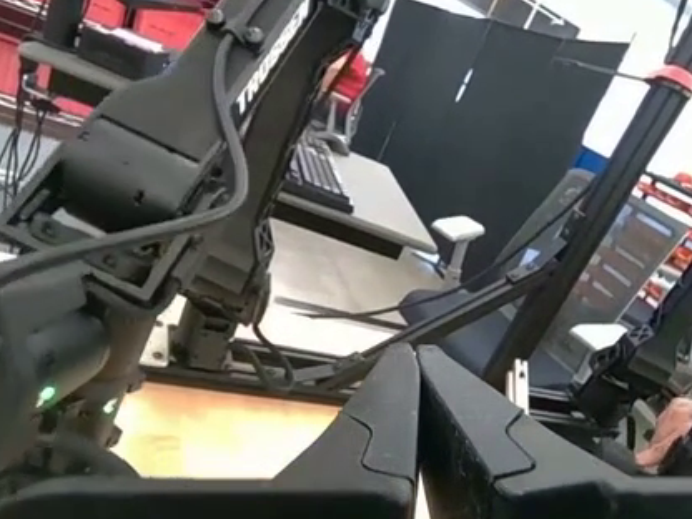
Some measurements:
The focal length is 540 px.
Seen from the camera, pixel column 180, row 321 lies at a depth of 52.7 cm.
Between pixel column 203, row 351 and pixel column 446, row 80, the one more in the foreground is pixel column 203, row 351.
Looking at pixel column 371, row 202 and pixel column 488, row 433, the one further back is pixel column 371, row 202.
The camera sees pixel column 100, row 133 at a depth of 25.4 cm.
